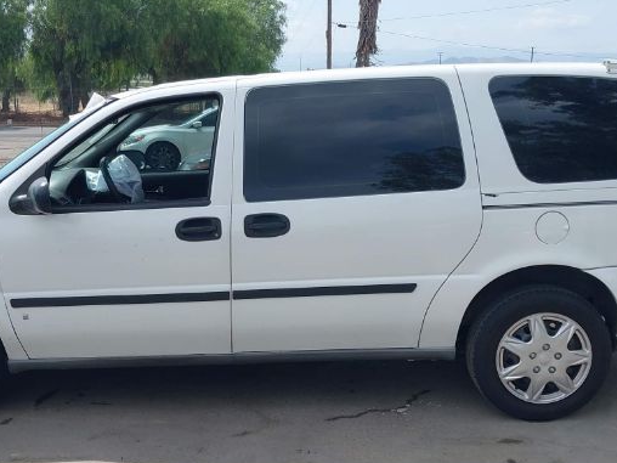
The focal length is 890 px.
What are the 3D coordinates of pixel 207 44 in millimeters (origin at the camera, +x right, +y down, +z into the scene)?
(-5423, -9976, 47522)

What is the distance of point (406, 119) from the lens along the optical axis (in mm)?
4763

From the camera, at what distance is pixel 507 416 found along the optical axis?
487 cm

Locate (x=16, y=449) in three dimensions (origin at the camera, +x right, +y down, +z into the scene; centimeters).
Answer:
(-152, 113, 454)

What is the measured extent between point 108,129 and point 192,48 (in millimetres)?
43608

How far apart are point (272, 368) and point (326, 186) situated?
5.14 ft

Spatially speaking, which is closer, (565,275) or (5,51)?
(565,275)

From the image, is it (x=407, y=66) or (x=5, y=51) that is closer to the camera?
(x=407, y=66)

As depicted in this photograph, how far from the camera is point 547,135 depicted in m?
4.78

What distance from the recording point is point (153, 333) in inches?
186

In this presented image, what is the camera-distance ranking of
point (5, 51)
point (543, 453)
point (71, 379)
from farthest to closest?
point (5, 51), point (71, 379), point (543, 453)

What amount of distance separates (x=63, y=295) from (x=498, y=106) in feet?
8.29

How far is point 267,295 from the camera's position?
4.66 metres

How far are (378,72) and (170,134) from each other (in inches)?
95.1

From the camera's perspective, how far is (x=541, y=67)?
4950 mm

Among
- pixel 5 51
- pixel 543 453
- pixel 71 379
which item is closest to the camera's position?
pixel 543 453

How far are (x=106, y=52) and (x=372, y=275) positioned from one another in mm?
43396

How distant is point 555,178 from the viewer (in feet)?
15.5

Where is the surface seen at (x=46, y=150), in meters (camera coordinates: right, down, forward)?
(-1.43, -0.44, 4.80)

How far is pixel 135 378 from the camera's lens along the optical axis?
5565 mm

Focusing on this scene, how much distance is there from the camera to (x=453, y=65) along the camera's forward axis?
16.4ft

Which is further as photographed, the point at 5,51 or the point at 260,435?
the point at 5,51

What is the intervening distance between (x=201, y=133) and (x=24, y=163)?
101cm
